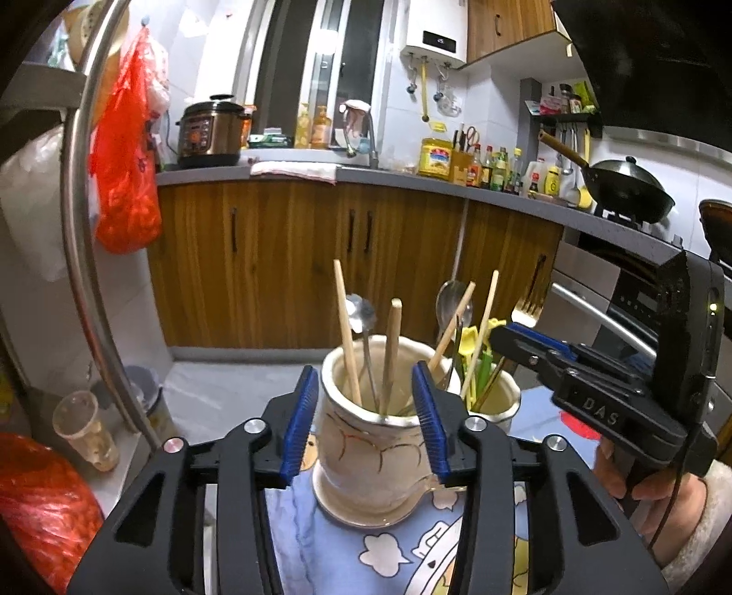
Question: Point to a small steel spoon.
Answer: (362,314)

